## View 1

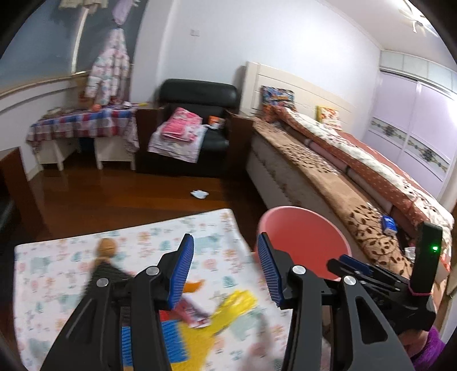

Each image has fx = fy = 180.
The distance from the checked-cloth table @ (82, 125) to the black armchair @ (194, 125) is 0.945 meters.
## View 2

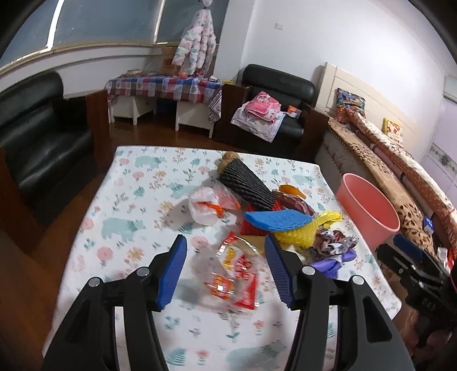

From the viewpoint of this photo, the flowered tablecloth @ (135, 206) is 0.246 meters away.
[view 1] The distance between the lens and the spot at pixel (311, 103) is 1.741 meters.
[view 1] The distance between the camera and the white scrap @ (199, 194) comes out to 1.253 meters.
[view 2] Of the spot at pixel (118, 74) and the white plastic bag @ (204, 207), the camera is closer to the white plastic bag @ (204, 207).
